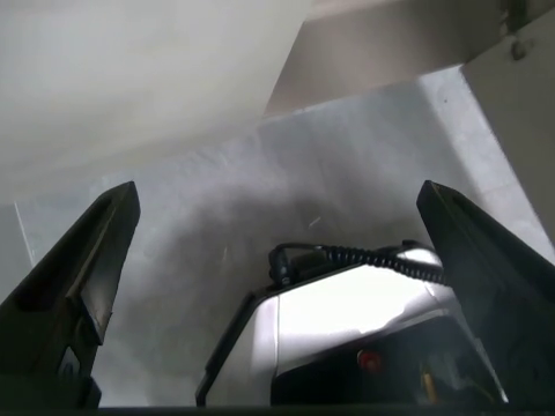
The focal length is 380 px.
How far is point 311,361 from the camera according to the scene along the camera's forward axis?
502mm

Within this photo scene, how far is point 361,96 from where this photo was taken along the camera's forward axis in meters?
0.783

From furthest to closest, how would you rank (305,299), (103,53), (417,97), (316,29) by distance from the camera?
1. (417,97)
2. (316,29)
3. (305,299)
4. (103,53)

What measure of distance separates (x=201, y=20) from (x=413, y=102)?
0.670 m

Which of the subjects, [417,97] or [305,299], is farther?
[417,97]

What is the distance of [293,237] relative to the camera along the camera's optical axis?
746 millimetres

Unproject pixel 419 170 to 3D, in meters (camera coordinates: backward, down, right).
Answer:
(-0.794, -0.078, 0.291)

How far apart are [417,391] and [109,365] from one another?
1.775 ft

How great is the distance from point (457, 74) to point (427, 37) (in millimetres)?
180

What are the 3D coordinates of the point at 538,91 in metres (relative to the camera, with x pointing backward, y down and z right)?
(-0.572, -0.171, 0.383)

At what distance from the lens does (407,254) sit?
52.0 cm

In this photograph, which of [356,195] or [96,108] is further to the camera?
[356,195]

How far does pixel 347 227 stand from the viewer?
764 mm

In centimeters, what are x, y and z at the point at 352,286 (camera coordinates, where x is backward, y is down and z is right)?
(-49.9, 10.3, 9.7)

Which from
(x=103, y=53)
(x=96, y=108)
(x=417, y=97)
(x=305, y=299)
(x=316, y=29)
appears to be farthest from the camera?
(x=417, y=97)

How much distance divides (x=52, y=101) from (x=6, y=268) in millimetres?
459

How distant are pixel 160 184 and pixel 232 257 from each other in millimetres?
198

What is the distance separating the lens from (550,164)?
24.08 inches

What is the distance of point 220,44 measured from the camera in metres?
0.265

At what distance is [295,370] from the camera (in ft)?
1.630

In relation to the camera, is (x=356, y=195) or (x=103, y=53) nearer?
(x=103, y=53)

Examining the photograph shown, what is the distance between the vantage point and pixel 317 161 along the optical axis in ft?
2.492

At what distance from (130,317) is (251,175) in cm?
35.9
